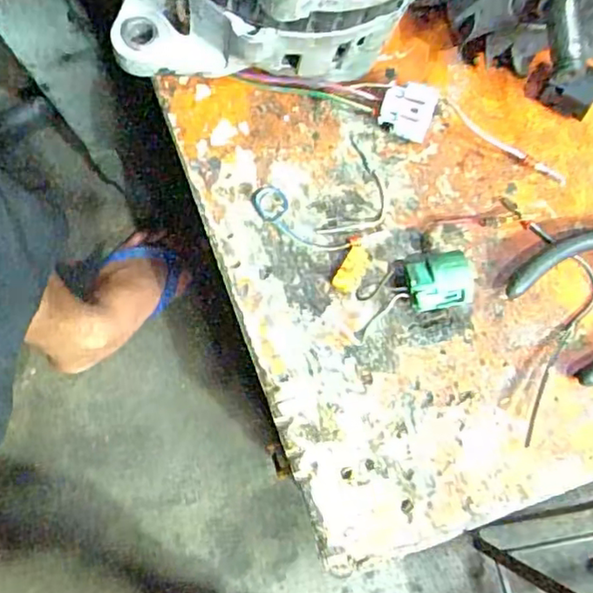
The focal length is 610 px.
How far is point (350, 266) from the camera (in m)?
0.305
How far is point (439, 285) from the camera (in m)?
0.286
